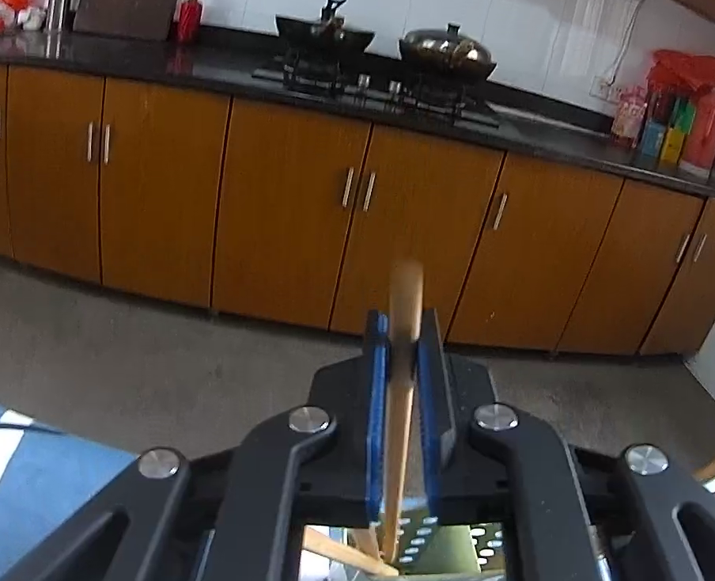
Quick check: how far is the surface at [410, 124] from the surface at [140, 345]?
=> 1.02 m
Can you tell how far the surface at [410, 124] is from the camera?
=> 1.21 m
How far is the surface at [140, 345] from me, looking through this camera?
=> 1.37 m
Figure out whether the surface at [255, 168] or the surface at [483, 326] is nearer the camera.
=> The surface at [255, 168]
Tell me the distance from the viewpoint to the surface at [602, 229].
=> 1.39 m
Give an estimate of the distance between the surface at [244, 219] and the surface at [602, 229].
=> 1.10 m
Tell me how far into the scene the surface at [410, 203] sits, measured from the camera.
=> 1.33 m
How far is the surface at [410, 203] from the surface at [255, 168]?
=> 0.44 m
